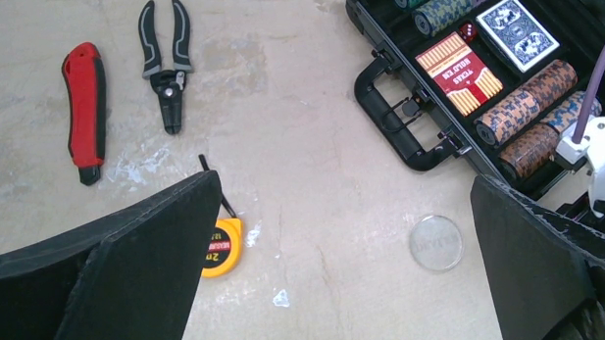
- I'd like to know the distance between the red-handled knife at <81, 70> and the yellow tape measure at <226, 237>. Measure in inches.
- About 9.9 inches.
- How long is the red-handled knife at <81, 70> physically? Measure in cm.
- About 15.8 centimetres.
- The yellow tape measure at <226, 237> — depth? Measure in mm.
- About 425 millimetres.
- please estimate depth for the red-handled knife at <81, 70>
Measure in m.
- About 0.467 metres.
